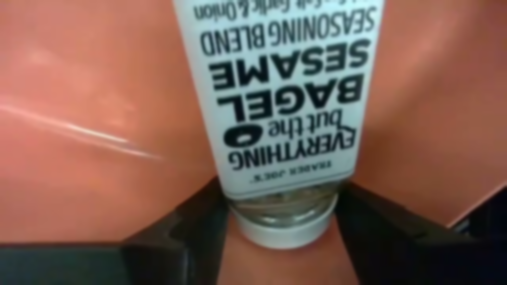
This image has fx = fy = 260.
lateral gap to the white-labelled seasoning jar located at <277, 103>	left 0.5 cm
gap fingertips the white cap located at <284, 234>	2.1 cm
